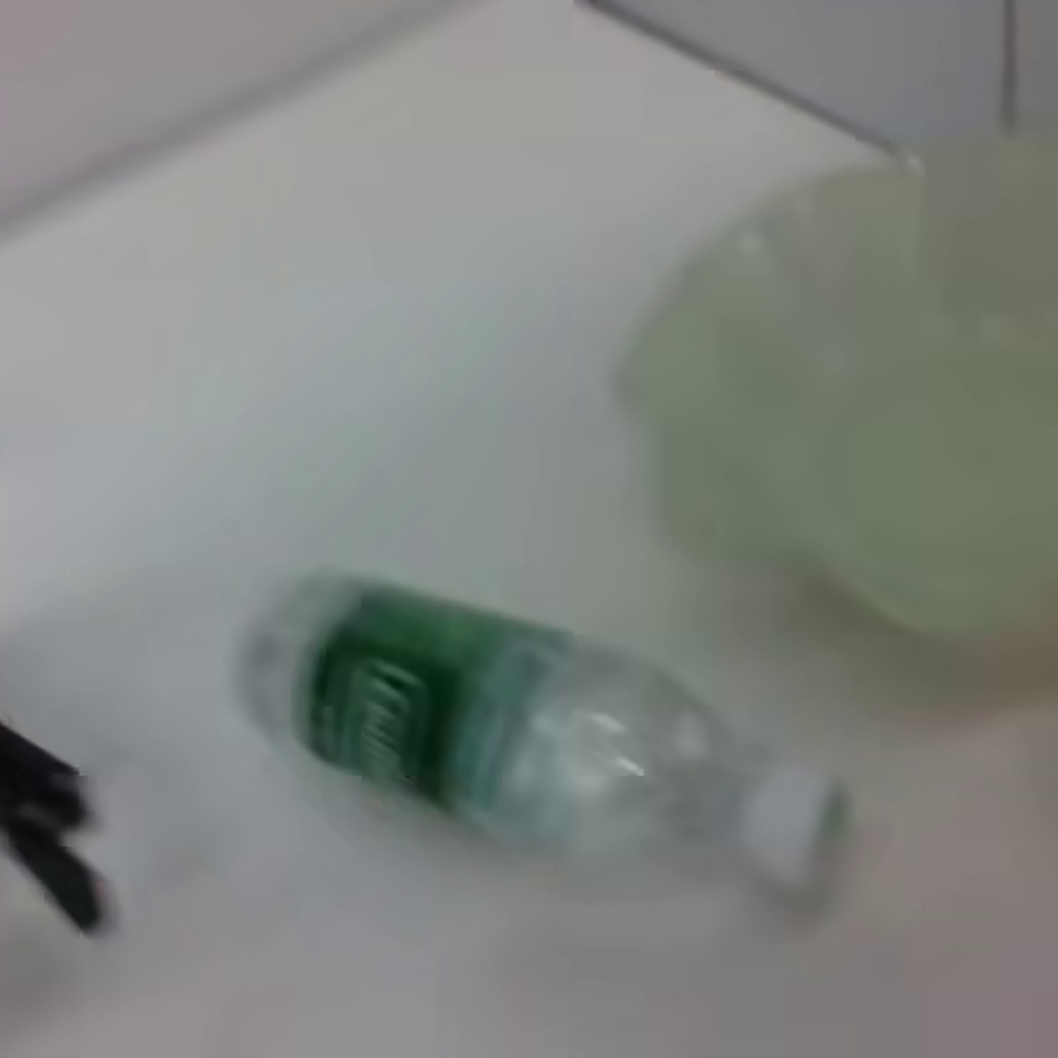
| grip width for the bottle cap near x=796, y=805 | 0.023 meters |
